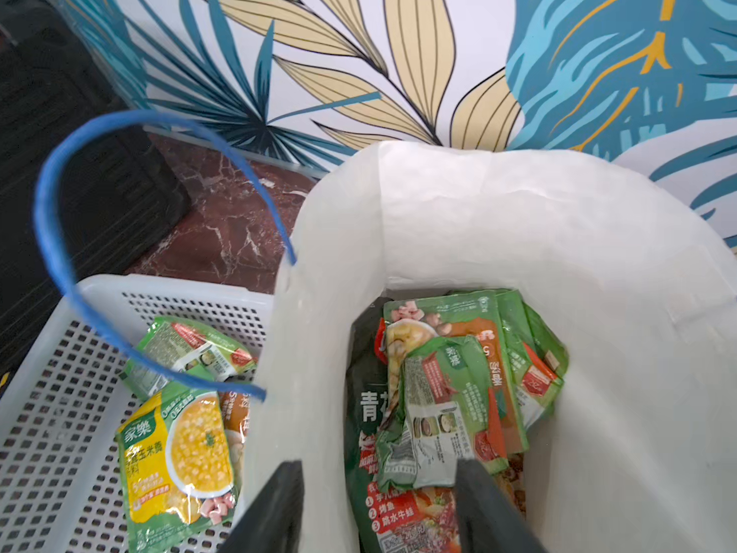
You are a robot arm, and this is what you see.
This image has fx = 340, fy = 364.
Euclidean distance, fingertips → the blue checkered paper bag at [632, 301]?
(A) 241 mm (B) 118 mm
-> (A) 241 mm
sideways offset the dark-green pouch at [363, 404] vs gripper
(in mm) A rough figure will do.
-> 17 mm left.
From where this photo was taken, how far away is the dark-green pouch at [363, 404]?
(A) 337 mm (B) 180 mm
-> (A) 337 mm
How far past the fingertips, in the pointing direction, is the white holey basket at [35, 404]?
(A) 113 mm (B) 189 mm
-> (B) 189 mm
